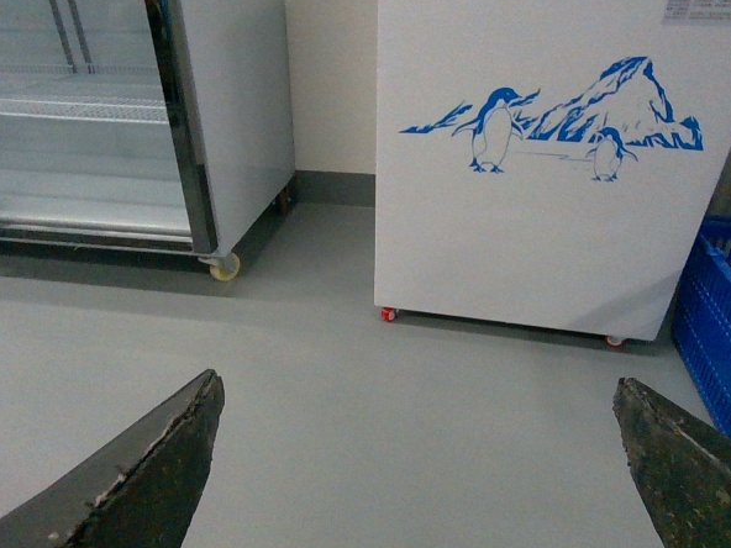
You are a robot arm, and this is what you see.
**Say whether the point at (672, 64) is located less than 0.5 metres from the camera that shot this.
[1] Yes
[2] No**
[2]

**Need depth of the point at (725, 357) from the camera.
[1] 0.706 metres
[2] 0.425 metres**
[1]

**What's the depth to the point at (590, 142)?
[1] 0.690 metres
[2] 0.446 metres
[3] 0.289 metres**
[1]

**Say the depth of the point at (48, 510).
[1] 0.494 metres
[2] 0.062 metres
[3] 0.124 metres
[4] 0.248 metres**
[2]

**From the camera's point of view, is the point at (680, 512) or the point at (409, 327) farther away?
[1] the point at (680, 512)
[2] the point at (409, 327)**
[2]

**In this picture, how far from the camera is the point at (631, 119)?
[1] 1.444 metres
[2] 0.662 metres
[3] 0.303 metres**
[2]

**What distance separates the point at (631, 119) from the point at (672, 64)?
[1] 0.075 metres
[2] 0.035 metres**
[1]

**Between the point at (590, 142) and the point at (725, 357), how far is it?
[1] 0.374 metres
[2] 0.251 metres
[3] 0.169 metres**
[1]

